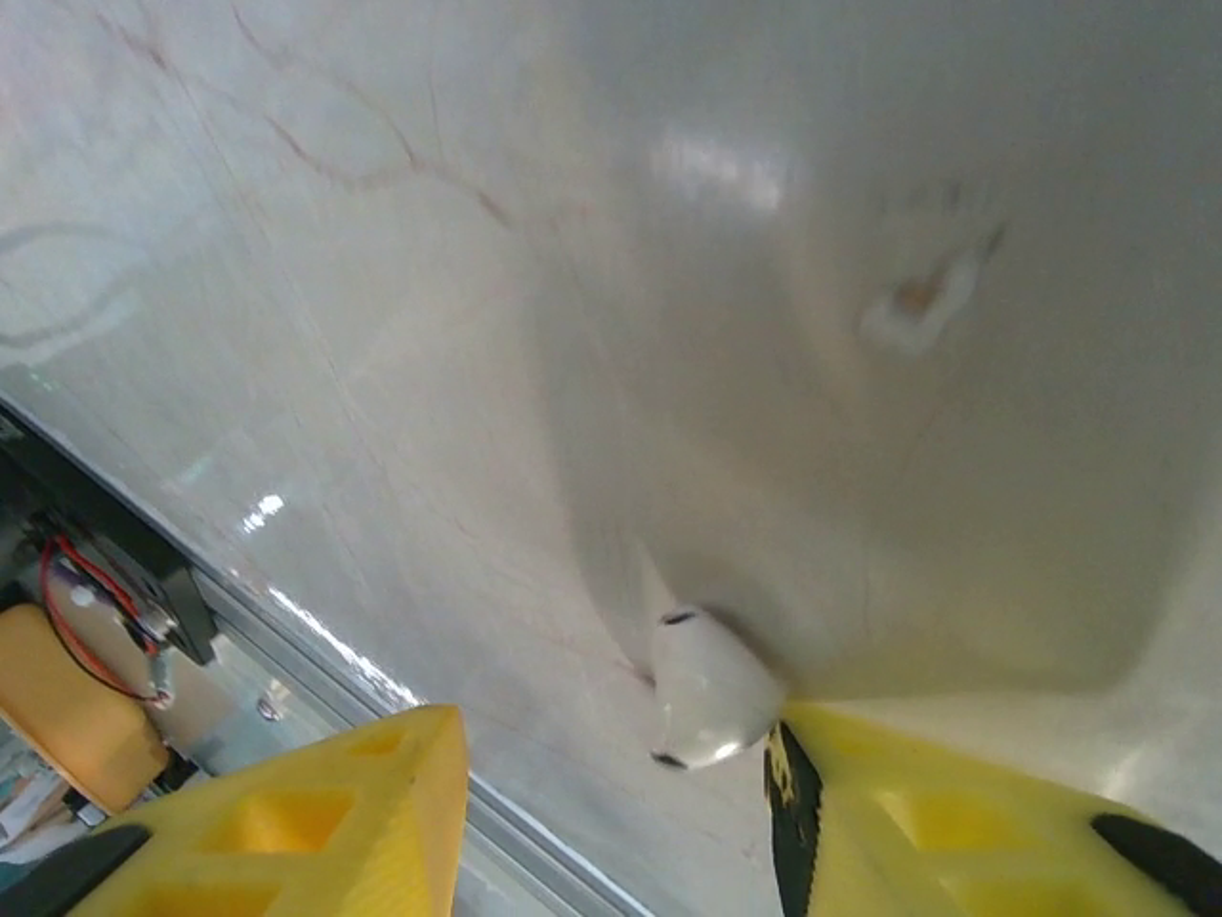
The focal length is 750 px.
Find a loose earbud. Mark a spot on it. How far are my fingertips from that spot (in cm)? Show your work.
Where the fingertips would meet: pixel (614, 744), depth ≈ 9.3 cm
Loose earbud: pixel (707, 692), depth ≈ 8.7 cm
Ahead = object depth − fingertip depth = 8.7 − 9.3 = -0.6 cm
Right of the fingertips ≈ 1.1 cm
Down from the fingertips ≈ -0.8 cm
Total distance = √(ahead² + right² + down²) = √((-0.6)² + 1.1² + (-0.8)²) = 1.5 cm
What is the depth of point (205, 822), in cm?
6.4
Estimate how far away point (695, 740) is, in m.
0.089
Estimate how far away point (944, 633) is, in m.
0.069
